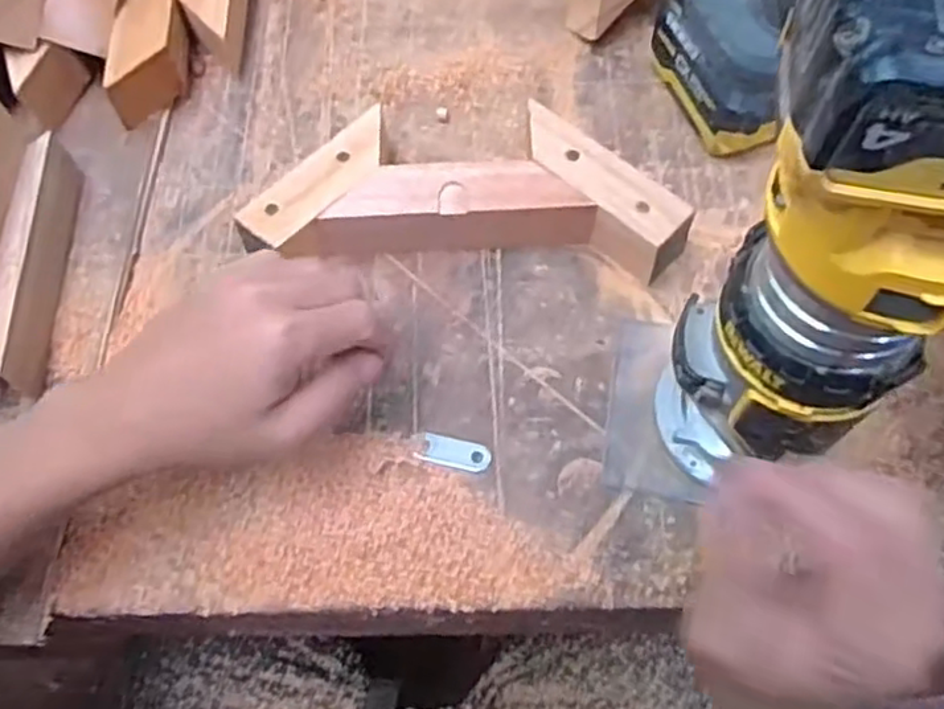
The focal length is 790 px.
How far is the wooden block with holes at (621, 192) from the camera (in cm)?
47.7
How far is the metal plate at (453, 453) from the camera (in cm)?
42.9
